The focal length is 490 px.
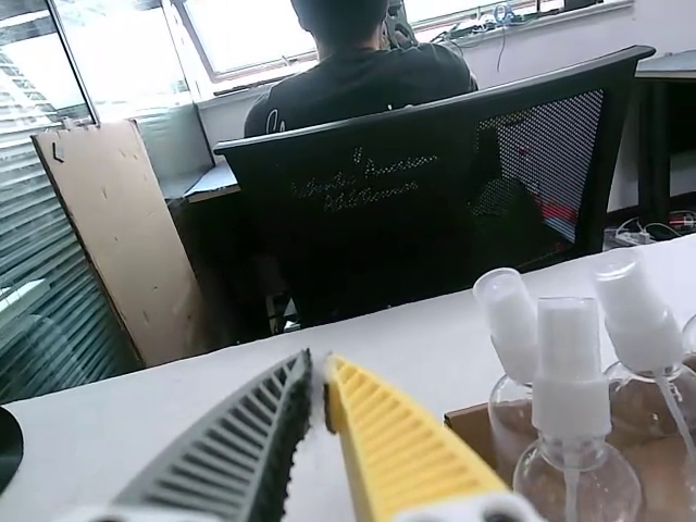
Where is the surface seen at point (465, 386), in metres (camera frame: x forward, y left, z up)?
(0.363, -0.087, -0.093)

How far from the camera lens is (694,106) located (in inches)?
72.63

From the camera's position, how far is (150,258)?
3.926 feet

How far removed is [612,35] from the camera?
1906 mm

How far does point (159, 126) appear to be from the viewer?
1.540 m

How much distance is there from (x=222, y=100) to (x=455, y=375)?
5.770ft

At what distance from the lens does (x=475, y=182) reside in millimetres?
581

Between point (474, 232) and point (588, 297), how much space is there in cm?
22.1

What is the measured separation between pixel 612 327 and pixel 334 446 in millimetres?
219

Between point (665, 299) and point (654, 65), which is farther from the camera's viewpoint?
point (654, 65)

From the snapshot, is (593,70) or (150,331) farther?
(150,331)

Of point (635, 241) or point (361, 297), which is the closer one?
point (361, 297)

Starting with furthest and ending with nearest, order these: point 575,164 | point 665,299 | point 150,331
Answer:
point 150,331
point 575,164
point 665,299

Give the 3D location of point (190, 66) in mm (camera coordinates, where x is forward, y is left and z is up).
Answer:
(1940, 622, 762)

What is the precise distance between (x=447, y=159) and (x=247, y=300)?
1389mm

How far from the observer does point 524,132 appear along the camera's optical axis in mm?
543

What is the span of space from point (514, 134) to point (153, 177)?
1056 mm

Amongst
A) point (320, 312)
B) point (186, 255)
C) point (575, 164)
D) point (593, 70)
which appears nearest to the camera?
point (593, 70)

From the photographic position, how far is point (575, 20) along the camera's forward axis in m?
1.885

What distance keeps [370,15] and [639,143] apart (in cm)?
168.8

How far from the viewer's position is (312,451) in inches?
13.42

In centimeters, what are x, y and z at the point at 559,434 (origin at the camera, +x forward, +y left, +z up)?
(16.3, -7.0, -5.7)

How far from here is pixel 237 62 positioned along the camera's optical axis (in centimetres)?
202.2
